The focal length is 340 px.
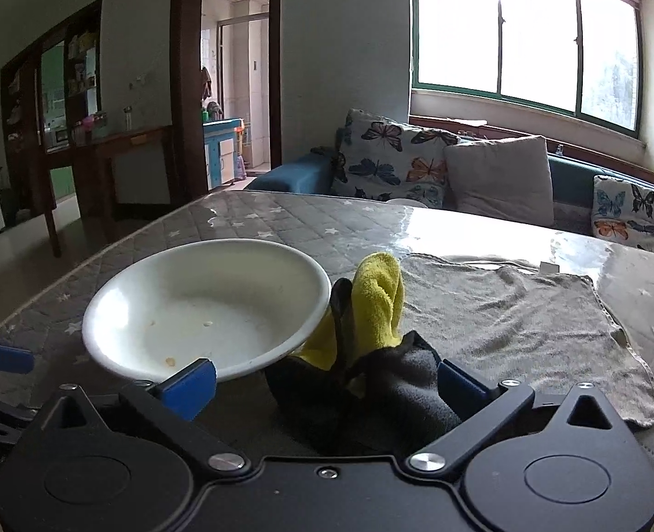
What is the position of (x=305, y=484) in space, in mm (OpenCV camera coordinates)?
(-4, 37, 50)

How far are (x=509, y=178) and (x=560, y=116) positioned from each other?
1147 mm

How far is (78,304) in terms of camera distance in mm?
329

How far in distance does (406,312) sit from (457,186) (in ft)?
4.915

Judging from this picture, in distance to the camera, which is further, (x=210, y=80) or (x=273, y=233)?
(x=210, y=80)

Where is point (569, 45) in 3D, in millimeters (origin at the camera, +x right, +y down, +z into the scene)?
(1919, -1774, 1780)

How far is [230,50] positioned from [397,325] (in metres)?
4.427

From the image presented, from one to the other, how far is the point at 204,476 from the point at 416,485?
38 millimetres

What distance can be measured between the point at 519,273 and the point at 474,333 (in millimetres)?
160

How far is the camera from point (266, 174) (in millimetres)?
1419

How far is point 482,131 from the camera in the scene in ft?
5.877

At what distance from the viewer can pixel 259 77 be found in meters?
3.887

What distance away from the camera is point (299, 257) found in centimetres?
34.1

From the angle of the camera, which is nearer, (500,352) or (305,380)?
(305,380)

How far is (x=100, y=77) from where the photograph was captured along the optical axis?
2.086 m

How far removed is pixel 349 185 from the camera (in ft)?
5.701

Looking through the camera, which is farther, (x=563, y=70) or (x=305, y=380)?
(x=563, y=70)

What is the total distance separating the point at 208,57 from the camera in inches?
126.65

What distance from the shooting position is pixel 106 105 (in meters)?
2.179

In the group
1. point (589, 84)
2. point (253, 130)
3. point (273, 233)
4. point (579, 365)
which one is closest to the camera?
point (579, 365)

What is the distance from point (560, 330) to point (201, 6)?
286.2 cm

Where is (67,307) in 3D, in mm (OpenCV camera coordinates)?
(-311, 47, 323)

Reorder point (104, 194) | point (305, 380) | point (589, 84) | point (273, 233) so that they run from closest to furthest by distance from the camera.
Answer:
point (305, 380) → point (273, 233) → point (104, 194) → point (589, 84)
